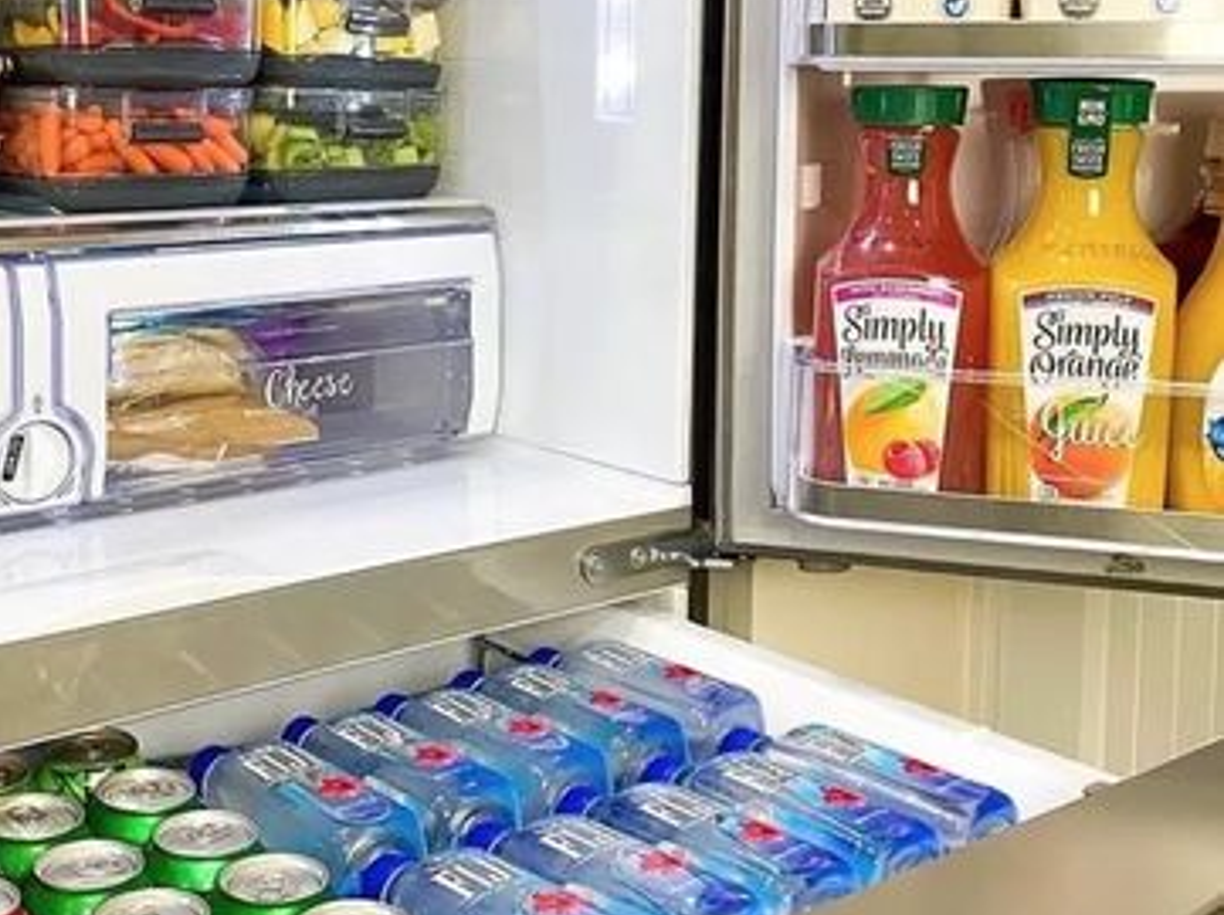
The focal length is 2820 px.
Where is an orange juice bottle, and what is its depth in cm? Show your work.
Pixel: (1083, 313)
Edge pixels: (1076, 503), (1090, 83)
Span in the image = √((1090 - 1076)² + (503 - 83)²) = 420 px
Physical span ≈ 26.1 cm
Depth = focal length · physical span / span in the image = 2820 · 26.1 / 420 = 175.2 cm
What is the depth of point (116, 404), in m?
1.87
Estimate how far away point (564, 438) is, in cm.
203.6
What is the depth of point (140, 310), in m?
1.86
